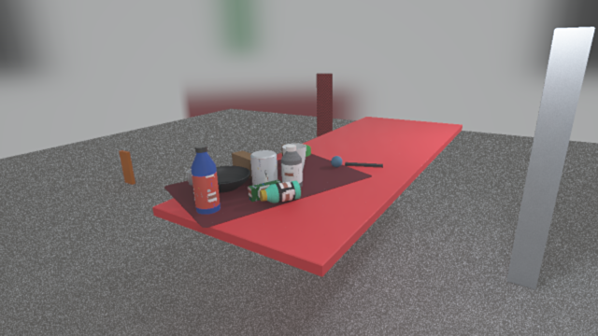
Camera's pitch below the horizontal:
19°
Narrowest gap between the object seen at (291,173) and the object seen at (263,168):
1.5 centimeters
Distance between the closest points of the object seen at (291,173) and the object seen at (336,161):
17.0 centimeters
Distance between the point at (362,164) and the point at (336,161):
9.5 centimeters
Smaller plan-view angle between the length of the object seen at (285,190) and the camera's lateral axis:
22°
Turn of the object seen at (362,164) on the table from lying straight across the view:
14°
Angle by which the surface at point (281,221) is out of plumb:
90°
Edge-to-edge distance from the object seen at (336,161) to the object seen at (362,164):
1.7 centimeters
